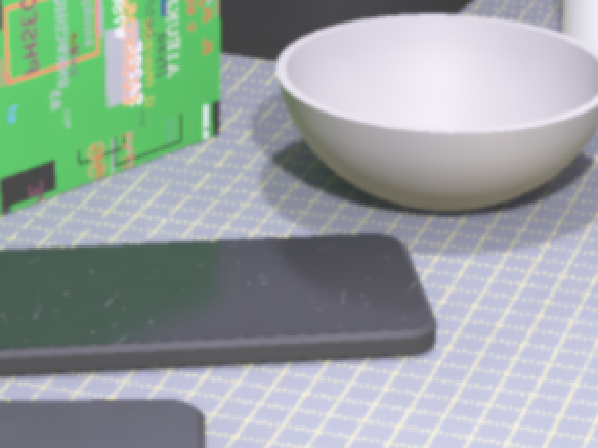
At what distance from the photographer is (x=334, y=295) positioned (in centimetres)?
70.7

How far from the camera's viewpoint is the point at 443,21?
83.6 centimetres

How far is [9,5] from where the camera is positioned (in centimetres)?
75.3

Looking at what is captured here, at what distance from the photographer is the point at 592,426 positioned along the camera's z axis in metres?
0.654

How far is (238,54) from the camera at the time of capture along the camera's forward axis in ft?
2.987

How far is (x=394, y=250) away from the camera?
735 mm
